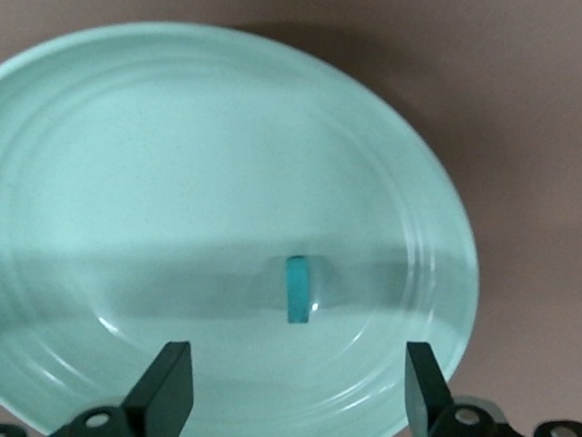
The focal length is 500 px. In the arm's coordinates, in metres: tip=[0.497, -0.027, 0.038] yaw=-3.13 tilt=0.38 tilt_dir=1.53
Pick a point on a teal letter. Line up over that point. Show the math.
Teal letter: at (301, 288)
Where the gripper would land: (303, 299)
Offset right in the picture ≈ 0.000 m
Offset up in the picture ≈ 0.004 m
Picture right, in the arm's axes = (cos(yaw), sin(yaw)) = (cos(-3.13), sin(-3.13)) = (-1.000, -0.012)
Picture up, in the arm's axes = (-sin(yaw), cos(yaw)) = (0.012, -1.000)
Move = offset right × picture right + offset up × picture up = 0.000 × (-1.000, -0.012) + 0.004 × (0.012, -1.000) = (0.000, -0.004) m
New position = tip + move = (0.497, -0.027) + (0.000, -0.004) = (0.497, -0.031) m
Length of the move = √(0.000² + (-0.004)²) = 0.004 m
Lined up to begin with (within 0.02 m)? 0.004 < 0.02, so yes
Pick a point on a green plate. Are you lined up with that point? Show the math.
Green plate: at (106, 182)
Where the gripper would land: (303, 299)
Offset right in the picture ≈ -0.070 m
Offset up in the picture ≈ 0.046 m
Picture right, in the arm's axes = (cos(yaw), sin(yaw)) = (cos(-3.13), sin(-3.13)) = (-1.000, -0.012)
Picture up, in the arm's axes = (-sin(yaw), cos(yaw)) = (0.012, -1.000)
Move = offset right × picture right + offset up × picture up = -0.070 × (-1.000, -0.012) + 0.046 × (0.012, -1.000) = (0.071, -0.045) m
New position = tip + move = (0.497, -0.027) + (0.071, -0.045) = (0.568, -0.072) m
Length of the move = √(0.071² + (-0.045)²) = 0.084 m
Lined up (within 0.02 m)? 0.084 ≥ 0.02, so no
